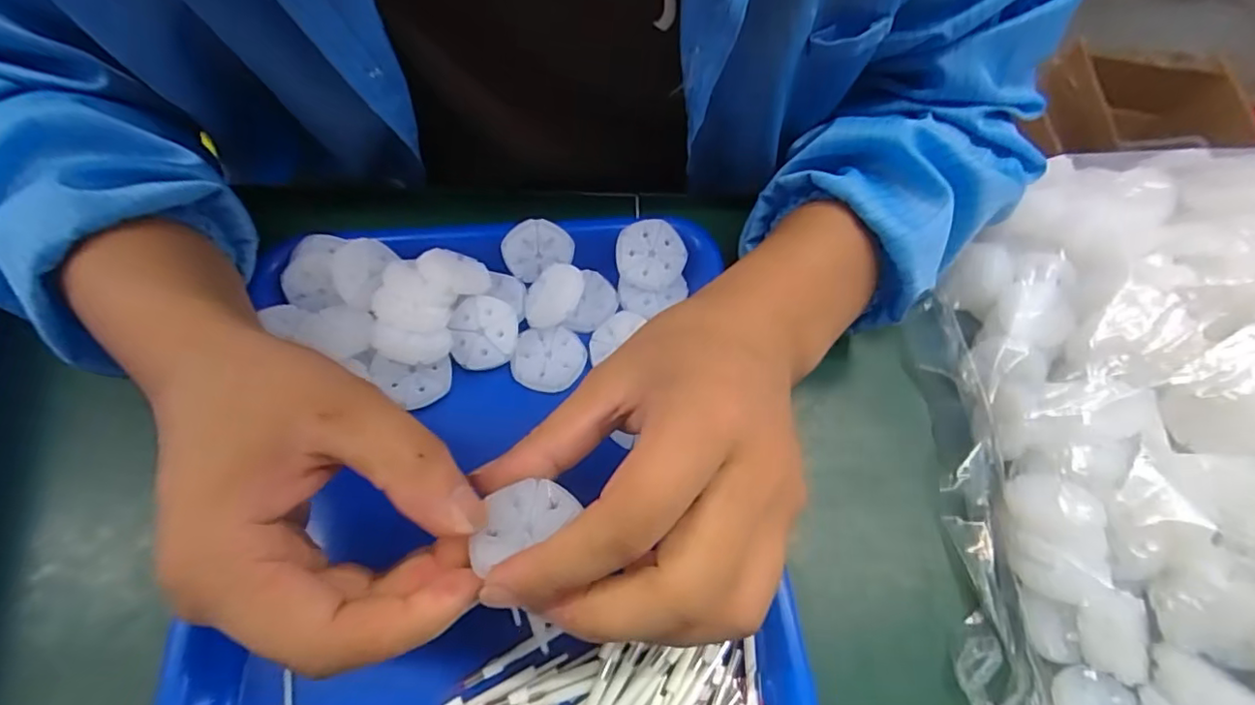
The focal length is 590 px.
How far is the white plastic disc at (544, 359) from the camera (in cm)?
31.1
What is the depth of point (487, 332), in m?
0.304
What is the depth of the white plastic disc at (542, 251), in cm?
32.2
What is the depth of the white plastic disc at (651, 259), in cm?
32.7
